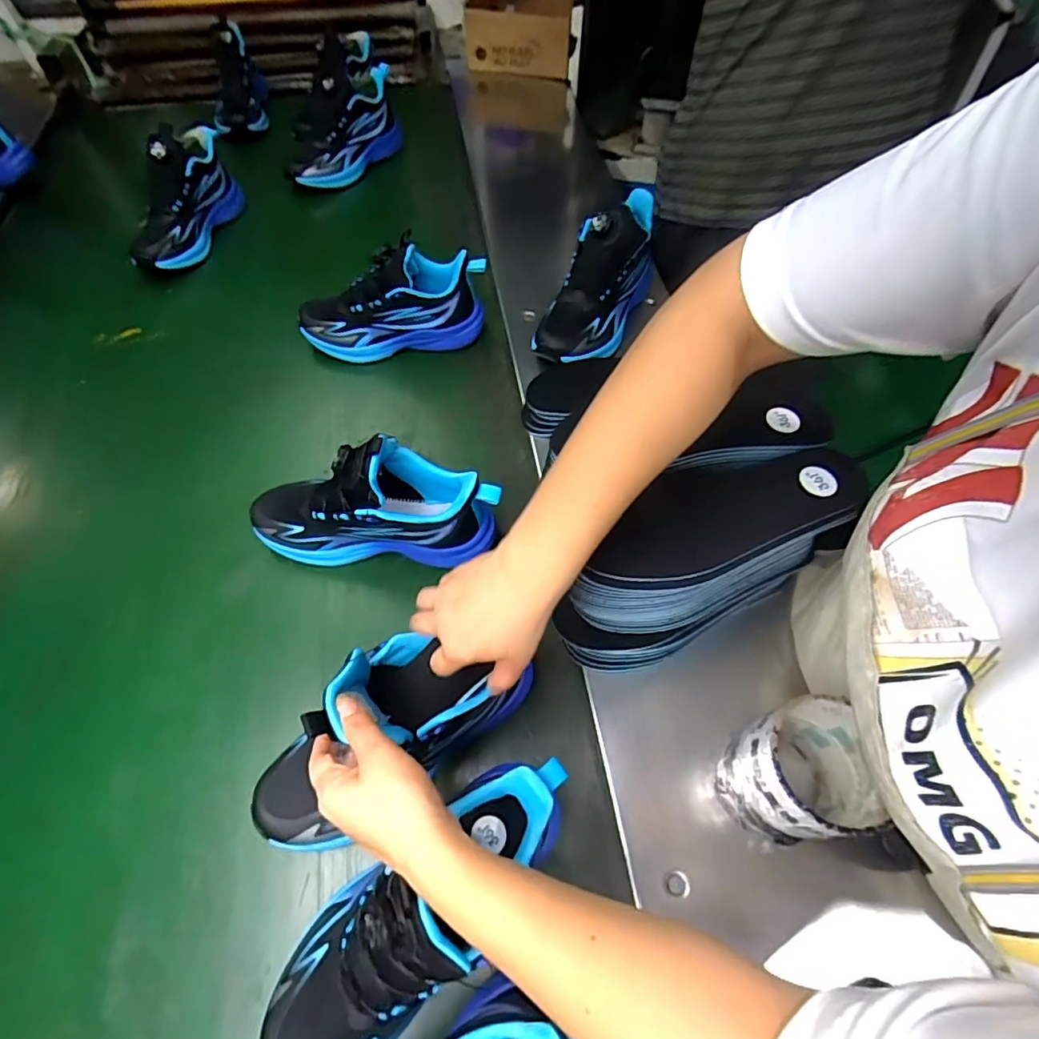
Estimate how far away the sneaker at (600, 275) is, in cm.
65.8
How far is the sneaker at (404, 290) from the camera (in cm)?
69.5
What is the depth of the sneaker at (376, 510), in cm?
53.4
